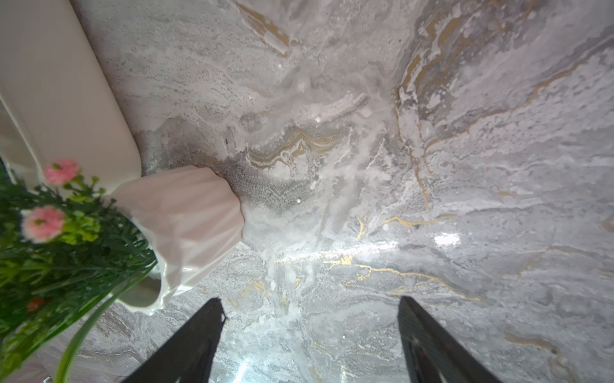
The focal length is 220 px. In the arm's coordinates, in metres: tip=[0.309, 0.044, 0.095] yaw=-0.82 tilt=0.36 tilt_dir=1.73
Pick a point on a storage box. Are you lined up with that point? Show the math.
Storage box: at (67, 99)
Where the gripper would land: (341, 226)
Offset right in the picture ≈ -0.213 m
Offset up in the picture ≈ 0.092 m
Picture right, in the arm's axes = (cos(yaw), sin(yaw)) = (cos(-0.82), sin(-0.82)) = (0.682, -0.731)
Picture up, in the arm's axes = (-sin(yaw), cos(yaw)) = (0.731, 0.682)
Move = offset right · picture right + offset up · picture up = -0.213 · (0.682, -0.731) + 0.092 · (0.731, 0.682) = (-0.078, 0.218) m
New position = tip + move = (0.309, 0.044) + (-0.078, 0.218) = (0.231, 0.262) m
Length of the move = √((-0.078)² + 0.218²) = 0.232 m
Lined up (within 0.02 m)? 0.232 ≥ 0.02, so no
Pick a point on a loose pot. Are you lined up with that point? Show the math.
Loose pot: at (186, 226)
Where the gripper would land: (341, 226)
Offset right in the picture ≈ -0.097 m
Offset up in the picture ≈ 0.012 m
Picture right, in the arm's axes = (cos(yaw), sin(yaw)) = (cos(-0.82), sin(-0.82)) = (0.682, -0.731)
Picture up, in the arm's axes = (-sin(yaw), cos(yaw)) = (0.731, 0.682)
Move = offset right · picture right + offset up · picture up = -0.097 · (0.682, -0.731) + 0.012 · (0.731, 0.682) = (-0.057, 0.079) m
New position = tip + move = (0.309, 0.044) + (-0.057, 0.079) = (0.252, 0.123) m
Length of the move = √((-0.057)² + 0.079²) = 0.097 m
Lined up (within 0.02 m)? 0.097 ≥ 0.02, so no
